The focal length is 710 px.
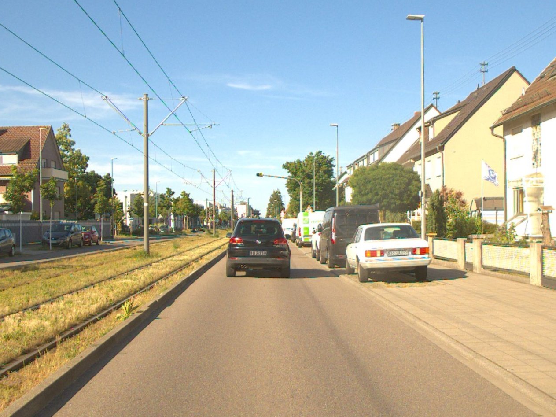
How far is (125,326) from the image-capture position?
31.3 feet

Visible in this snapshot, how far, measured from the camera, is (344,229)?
965 inches

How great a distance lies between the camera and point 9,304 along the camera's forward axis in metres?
13.5

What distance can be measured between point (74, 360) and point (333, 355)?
2.89 meters

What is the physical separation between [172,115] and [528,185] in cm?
1645

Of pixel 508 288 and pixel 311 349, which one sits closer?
pixel 311 349

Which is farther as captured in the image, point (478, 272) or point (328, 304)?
point (478, 272)

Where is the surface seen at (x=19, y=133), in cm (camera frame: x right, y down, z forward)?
(-2841, -782, 7796)

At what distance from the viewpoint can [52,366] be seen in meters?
7.42

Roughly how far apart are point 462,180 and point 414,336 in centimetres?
3820

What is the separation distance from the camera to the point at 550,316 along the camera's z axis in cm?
1094

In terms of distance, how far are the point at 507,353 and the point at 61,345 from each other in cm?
530

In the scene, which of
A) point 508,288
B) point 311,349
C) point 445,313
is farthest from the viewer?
point 508,288

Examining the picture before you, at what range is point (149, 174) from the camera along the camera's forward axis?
32425 millimetres

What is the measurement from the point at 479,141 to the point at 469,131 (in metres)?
0.84

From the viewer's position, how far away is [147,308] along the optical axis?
38.2ft

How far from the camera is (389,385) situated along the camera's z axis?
6712 millimetres

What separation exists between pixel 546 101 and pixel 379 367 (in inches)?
959

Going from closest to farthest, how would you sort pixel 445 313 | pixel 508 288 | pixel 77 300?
pixel 445 313
pixel 77 300
pixel 508 288

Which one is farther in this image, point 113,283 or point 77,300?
point 113,283

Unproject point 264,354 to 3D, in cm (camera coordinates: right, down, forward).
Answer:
(-15, 161, 824)

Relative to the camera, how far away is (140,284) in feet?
57.3

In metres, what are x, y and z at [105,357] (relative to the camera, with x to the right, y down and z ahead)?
(-1.94, 1.60, 7.98)
